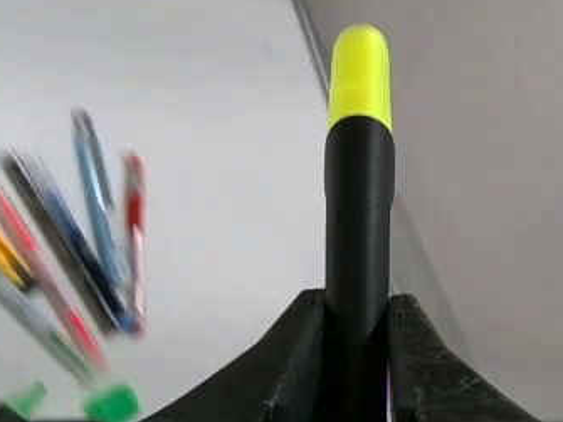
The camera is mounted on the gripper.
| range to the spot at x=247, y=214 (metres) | 0.68 |
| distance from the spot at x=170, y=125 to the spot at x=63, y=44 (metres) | 0.11 |
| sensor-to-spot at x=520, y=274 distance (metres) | 0.85 |
